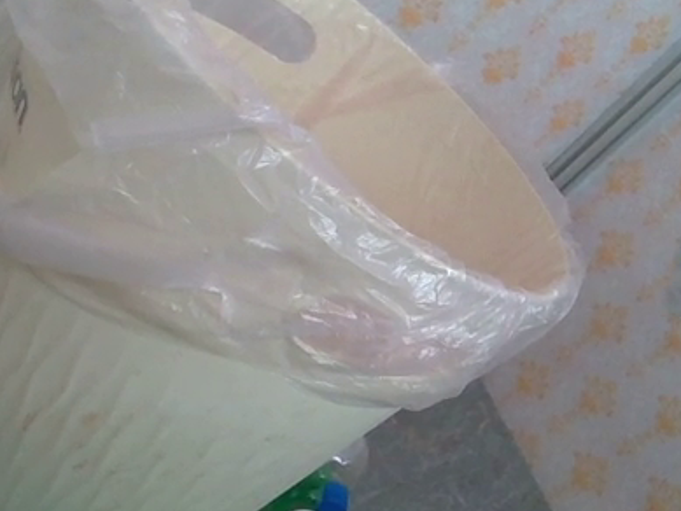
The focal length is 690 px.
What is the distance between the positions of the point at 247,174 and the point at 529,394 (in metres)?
0.798

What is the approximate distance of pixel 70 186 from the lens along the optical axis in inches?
7.85

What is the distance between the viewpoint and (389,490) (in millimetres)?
611

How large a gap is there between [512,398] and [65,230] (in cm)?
81.2

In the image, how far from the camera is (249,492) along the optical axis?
0.313 metres

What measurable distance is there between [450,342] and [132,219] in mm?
111

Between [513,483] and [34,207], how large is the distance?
68.0 centimetres

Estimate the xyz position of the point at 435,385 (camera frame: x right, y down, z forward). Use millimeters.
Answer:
(35, 48, 253)

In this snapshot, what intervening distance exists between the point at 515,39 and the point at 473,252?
465 millimetres

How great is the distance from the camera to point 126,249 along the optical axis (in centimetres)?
20.7

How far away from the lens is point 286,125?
0.196 metres

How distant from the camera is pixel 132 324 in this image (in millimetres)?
234

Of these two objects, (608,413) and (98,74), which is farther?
(608,413)

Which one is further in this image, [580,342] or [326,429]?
[580,342]

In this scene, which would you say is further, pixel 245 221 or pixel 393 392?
pixel 393 392

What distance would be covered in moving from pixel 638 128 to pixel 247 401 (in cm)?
79.0

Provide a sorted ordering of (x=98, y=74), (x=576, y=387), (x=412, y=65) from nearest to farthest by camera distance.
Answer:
(x=98, y=74) < (x=412, y=65) < (x=576, y=387)

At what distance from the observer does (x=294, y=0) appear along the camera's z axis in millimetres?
414

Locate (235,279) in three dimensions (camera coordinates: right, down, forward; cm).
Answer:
(-3.2, 0.7, 20.8)

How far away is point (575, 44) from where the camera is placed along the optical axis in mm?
812

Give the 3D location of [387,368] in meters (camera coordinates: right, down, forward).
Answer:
(0.016, 0.039, 0.238)

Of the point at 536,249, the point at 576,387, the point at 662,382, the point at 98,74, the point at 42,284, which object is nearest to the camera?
the point at 98,74

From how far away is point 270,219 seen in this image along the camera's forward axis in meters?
0.197
